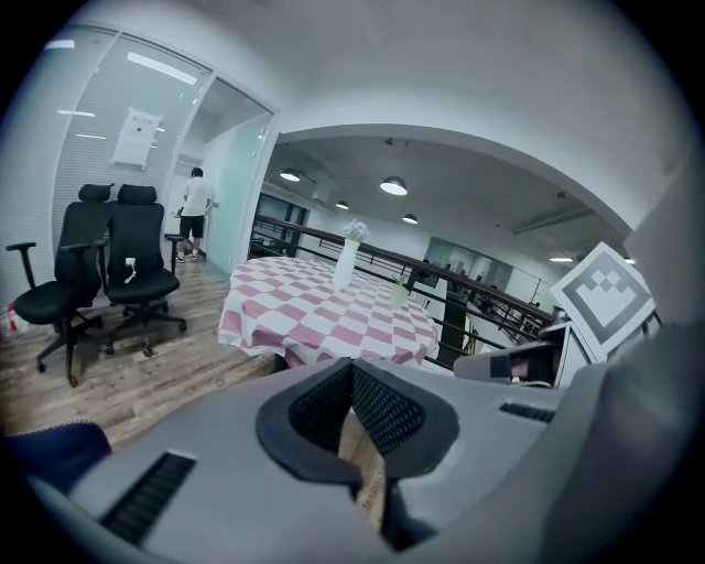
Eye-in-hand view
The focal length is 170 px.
How far off is the point seen at (321, 314) from whoever took this picture? Answer in a sentence.

The point seen at (321, 314) sits 51.0 centimeters from the camera.

Is the point at (467, 340) nearer to the point the photo was taken from than the point at (231, 284)?

No.

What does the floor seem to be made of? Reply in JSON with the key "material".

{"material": "wood or wood-look planks"}

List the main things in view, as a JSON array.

["office chairs", "round table", "checked tablecloth", "vase with flowers", "person", "glass partition", "railing", "ceiling lamps", "gripper"]

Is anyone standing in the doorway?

Yes, a person in a white top and dark shorts is standing there.

